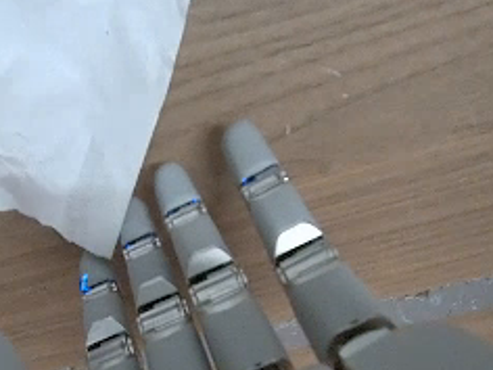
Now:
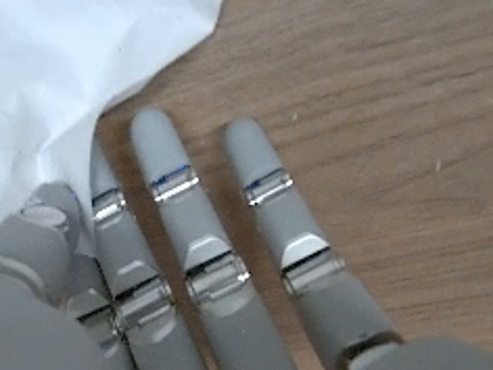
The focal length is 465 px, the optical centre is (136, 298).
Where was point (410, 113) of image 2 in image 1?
[260, 82]
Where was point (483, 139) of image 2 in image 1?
[323, 105]
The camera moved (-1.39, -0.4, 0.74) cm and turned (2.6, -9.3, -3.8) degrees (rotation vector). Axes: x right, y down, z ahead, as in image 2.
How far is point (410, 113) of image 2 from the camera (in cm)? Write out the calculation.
Match in image 1: (260, 82)
Lens distortion: small, but non-square pixels can throw off triangulation
Estimated depth: about 15.0 cm
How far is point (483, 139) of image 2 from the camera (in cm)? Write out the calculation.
Match in image 1: (323, 105)
Lens distortion: small, but non-square pixels can throw off triangulation
Estimated depth: about 15.0 cm
